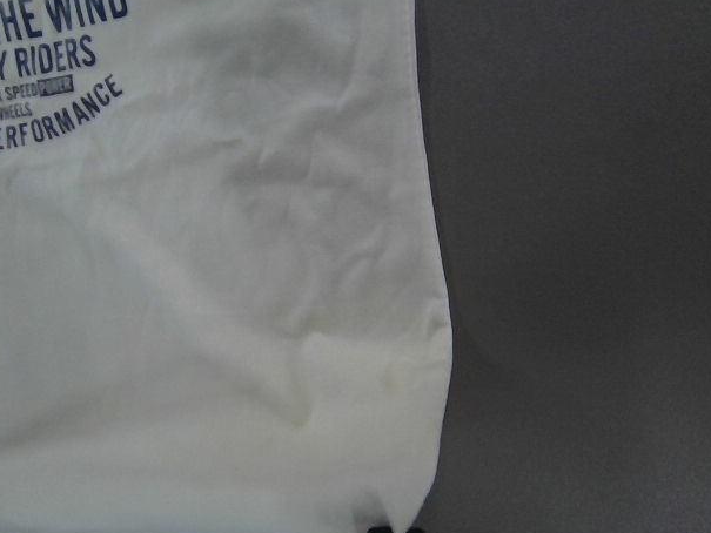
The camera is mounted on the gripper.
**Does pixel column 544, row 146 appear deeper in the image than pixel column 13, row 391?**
no

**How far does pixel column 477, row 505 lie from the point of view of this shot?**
roughly 22.1 cm

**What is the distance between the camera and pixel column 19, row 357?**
roughly 26.4 cm

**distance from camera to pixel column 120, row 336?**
roughly 24.9 cm

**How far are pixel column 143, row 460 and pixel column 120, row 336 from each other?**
roughly 6.0 cm

